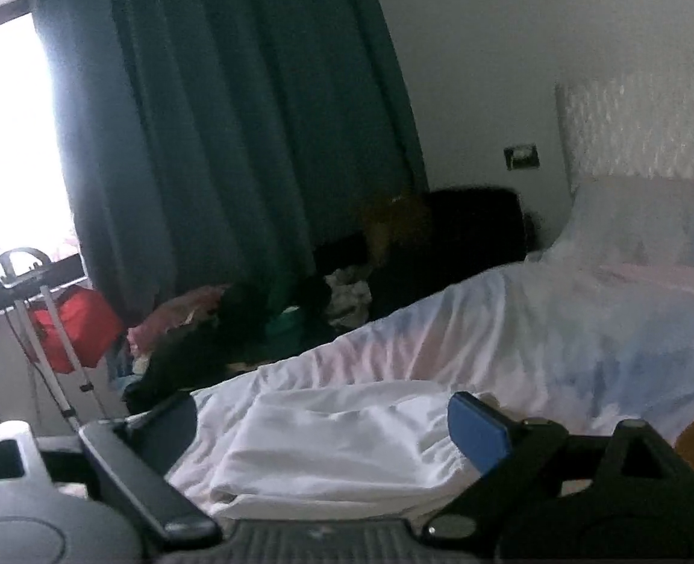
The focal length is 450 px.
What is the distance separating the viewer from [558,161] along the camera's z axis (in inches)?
55.90

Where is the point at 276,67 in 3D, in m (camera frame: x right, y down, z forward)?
(-0.315, -0.991, 1.878)

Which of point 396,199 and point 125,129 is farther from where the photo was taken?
point 396,199

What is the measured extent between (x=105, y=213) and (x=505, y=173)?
163.7cm

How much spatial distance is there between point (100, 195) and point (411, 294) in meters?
1.296

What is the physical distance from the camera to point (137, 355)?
155.6 cm

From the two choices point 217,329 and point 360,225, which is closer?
point 217,329

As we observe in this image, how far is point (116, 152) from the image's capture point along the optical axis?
5.355 feet

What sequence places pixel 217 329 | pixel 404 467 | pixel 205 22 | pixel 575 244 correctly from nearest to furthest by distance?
1. pixel 404 467
2. pixel 575 244
3. pixel 217 329
4. pixel 205 22

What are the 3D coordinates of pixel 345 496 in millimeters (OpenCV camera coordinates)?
(0, 239, 460)

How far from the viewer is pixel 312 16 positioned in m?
1.886

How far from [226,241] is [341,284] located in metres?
0.532

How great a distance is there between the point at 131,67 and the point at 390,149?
1285 mm

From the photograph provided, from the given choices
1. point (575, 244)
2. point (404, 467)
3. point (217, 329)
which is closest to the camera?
point (404, 467)

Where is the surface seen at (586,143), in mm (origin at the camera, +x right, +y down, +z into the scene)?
(728, -424, 1176)

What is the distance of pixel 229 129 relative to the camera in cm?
182.2

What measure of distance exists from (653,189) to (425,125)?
1.323m

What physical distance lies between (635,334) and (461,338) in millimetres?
338

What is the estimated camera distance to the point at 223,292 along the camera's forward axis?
180.9 cm

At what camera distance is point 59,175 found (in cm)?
166.7

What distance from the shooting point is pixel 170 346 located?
136.3 cm

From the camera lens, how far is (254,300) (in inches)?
63.48

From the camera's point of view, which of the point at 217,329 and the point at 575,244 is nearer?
the point at 575,244
